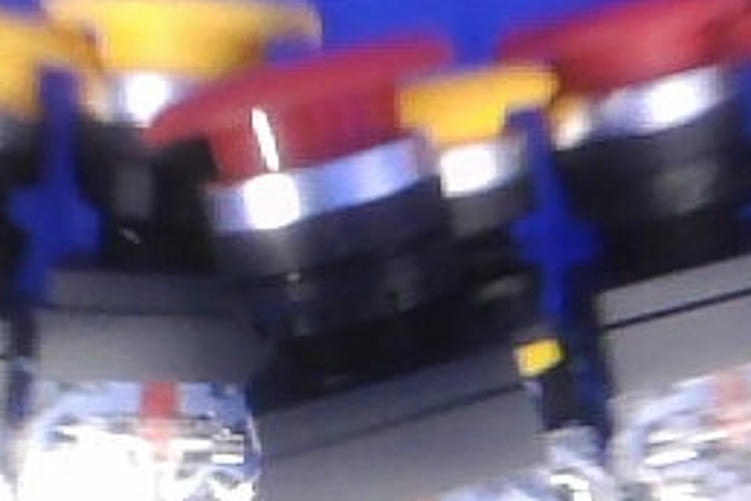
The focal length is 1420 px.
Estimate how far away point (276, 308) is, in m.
0.17
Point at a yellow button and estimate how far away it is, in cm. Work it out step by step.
Location: (155, 27)
Endpoints: (51, 18), (314, 42)
Span in pixels = √((314 - 51)² + (42 - 18)²) = 264 px
Real span ≈ 3.6 cm
Depth = focal length × real span / span in pixels = 1420 × 3.6 / 264 = 19.4 cm
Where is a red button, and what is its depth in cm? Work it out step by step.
Location: (297, 114)
Endpoints: (291, 61), (315, 163)
Span in pixels = √((315 - 291)² + (163 - 61)²) = 105 px
Real span ≈ 1.2 cm
Depth = focal length × real span / span in pixels = 1420 × 1.2 / 105 = 16.2 cm
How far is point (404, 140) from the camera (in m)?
0.17
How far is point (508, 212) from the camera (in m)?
0.20
